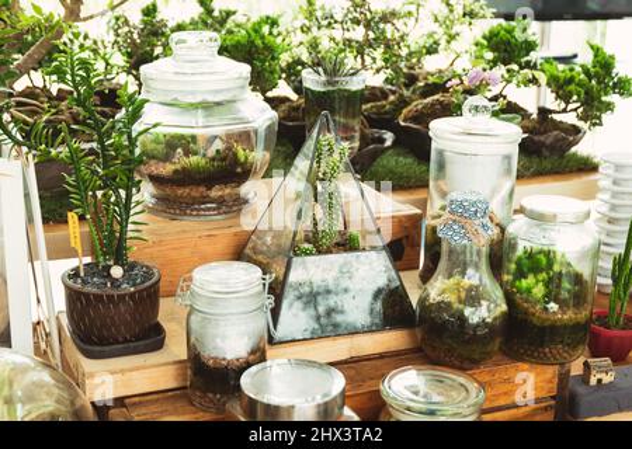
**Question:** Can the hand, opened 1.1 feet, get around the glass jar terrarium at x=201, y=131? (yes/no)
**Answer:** Yes.

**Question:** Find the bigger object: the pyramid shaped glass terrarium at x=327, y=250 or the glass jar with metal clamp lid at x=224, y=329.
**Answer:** The pyramid shaped glass terrarium.

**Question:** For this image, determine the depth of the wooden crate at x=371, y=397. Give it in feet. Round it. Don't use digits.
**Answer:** Five feet.

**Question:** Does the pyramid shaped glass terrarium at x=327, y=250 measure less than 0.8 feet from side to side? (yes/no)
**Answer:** Yes.

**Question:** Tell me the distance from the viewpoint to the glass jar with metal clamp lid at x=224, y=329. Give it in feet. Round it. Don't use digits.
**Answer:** Five feet.

